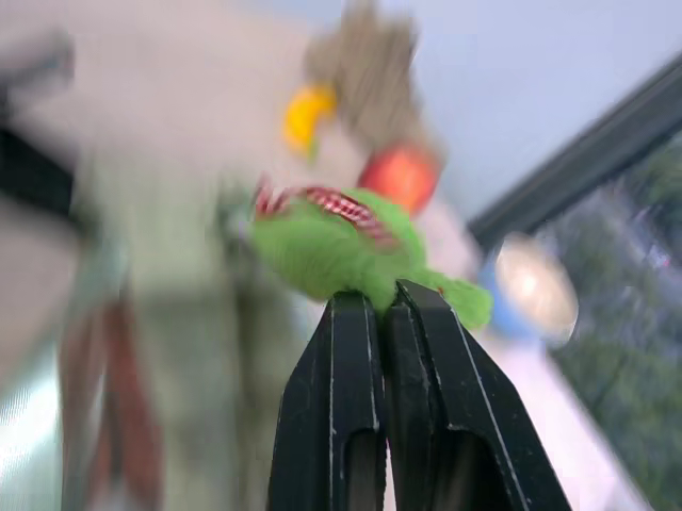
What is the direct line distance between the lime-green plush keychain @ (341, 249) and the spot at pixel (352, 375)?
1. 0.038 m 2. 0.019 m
1. 0.038 m
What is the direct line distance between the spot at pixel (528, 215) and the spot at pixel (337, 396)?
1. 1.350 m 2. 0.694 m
2. 0.694 m
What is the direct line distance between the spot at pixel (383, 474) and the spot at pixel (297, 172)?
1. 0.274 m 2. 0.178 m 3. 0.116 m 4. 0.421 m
4. 0.421 m
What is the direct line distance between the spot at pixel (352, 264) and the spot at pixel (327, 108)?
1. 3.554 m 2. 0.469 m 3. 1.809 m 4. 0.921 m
2. 0.469 m
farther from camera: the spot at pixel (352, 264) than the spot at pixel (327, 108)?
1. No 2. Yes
1. No
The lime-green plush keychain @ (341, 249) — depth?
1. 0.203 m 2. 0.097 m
2. 0.097 m
